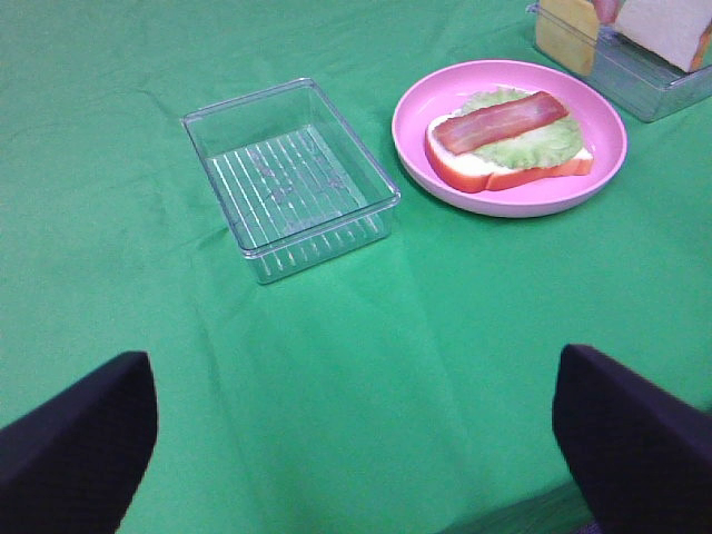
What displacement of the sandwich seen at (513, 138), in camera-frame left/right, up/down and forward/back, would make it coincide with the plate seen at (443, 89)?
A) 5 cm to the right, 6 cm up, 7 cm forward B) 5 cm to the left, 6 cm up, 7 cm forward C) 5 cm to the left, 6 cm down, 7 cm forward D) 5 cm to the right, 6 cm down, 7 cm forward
B)
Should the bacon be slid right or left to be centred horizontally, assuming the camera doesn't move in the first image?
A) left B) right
A)
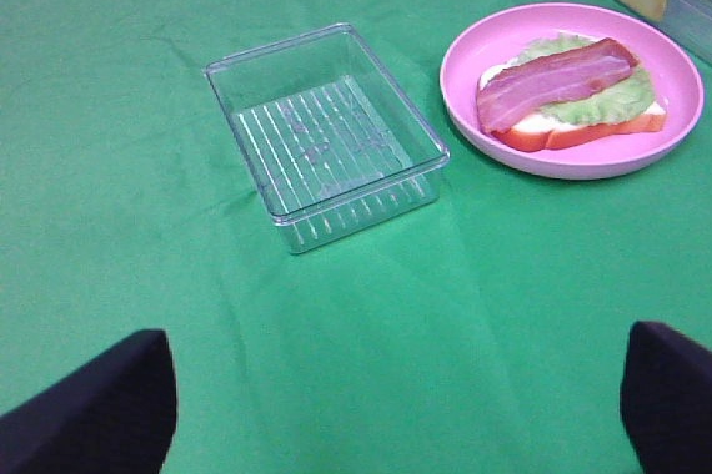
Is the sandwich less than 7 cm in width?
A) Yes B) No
B)
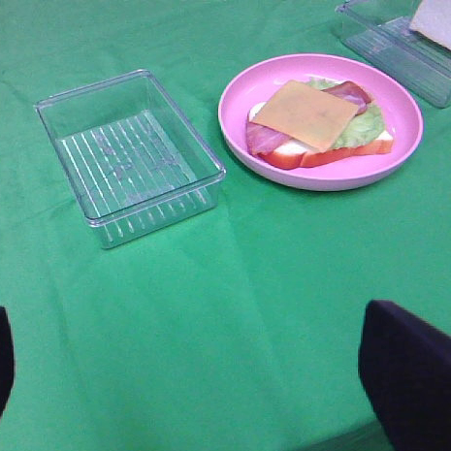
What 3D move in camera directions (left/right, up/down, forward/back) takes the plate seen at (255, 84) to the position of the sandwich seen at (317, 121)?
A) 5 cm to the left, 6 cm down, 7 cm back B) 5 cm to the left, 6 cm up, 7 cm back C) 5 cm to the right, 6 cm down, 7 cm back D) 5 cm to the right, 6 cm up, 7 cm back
C)
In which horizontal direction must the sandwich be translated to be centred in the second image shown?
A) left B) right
A)
